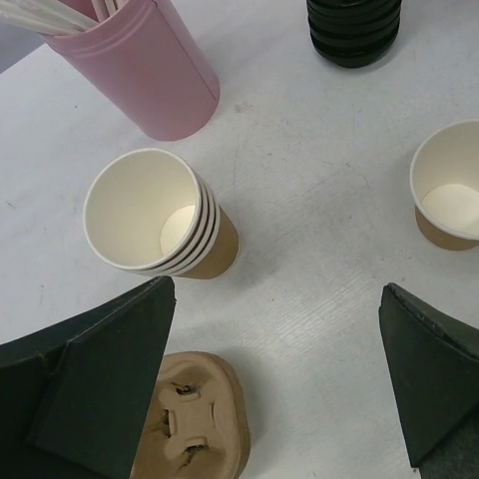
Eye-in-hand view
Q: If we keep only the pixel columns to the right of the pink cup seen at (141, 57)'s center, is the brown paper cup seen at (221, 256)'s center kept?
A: Yes.
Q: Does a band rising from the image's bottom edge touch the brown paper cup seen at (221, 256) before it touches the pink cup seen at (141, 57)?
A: Yes.
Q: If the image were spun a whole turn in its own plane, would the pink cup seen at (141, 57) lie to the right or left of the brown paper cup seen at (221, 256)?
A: Left.
